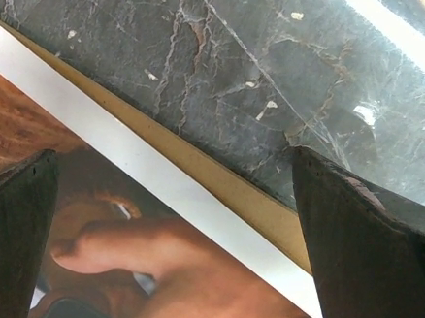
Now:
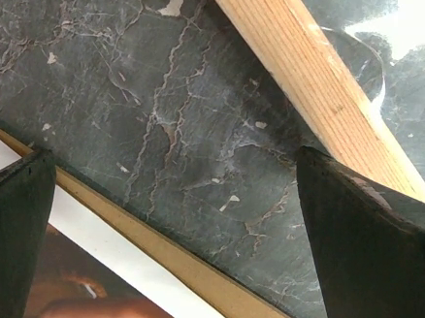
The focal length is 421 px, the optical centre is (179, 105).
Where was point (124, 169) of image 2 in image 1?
[152, 76]
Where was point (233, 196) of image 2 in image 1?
[270, 101]
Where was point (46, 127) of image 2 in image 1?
[71, 34]
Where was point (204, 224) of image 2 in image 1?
[240, 135]
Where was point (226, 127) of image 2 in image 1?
[259, 21]
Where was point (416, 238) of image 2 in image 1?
on the gripper
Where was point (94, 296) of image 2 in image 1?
[128, 216]
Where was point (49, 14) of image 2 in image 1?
out of view
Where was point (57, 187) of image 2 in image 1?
[85, 97]
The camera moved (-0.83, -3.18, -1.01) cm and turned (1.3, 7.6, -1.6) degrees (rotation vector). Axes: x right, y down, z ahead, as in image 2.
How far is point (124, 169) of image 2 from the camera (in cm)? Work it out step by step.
In image 1: (152, 76)
Lens distortion: small
Corrected for the turn = (152, 76) rotated by (-1.3, -7.6, 1.6) degrees = (96, 84)
Parallax in y = 84 − 169 = -85 px
Pixels from centre = 84 − 105 = -21 px
Depth = (focal length × move down − pixels from centre × move ahead) / parallax = (421 × (-3.18) − (-21) × (-1.01)) / (-85) = (-1338.78 − 21.21) / (-85) = -1359.99 / (-85) = 16.0 cm
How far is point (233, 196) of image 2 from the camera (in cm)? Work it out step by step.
In image 1: (270, 101)
Lens distortion: small
Corrected for the turn = (270, 101) rotated by (-1.3, -7.6, 1.6) degrees = (213, 112)
Parallax in y = 112 − 196 = -84 px
Pixels from centre = 112 − 105 = 7 px
Depth = (focal length × move down − pixels from centre × move ahead) / parallax = (421 × (-3.18) − 7 × (-1.01)) / (-84) = (-1338.78 − (-7.07)) / (-84) = -1331.71 / (-84) = 15.9 cm
